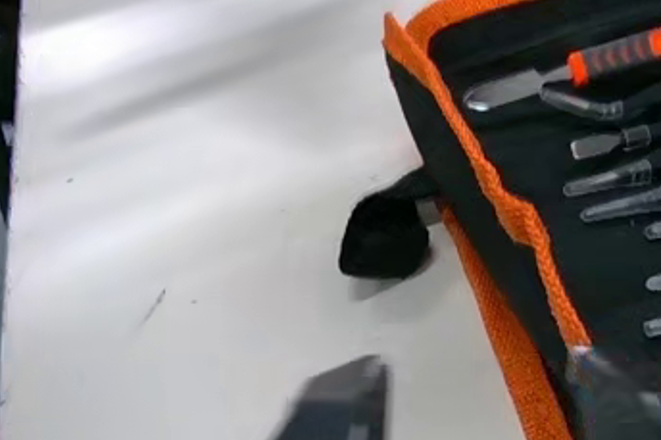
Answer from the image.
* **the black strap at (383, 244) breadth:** 2.1 centimetres
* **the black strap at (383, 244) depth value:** 20.2 centimetres
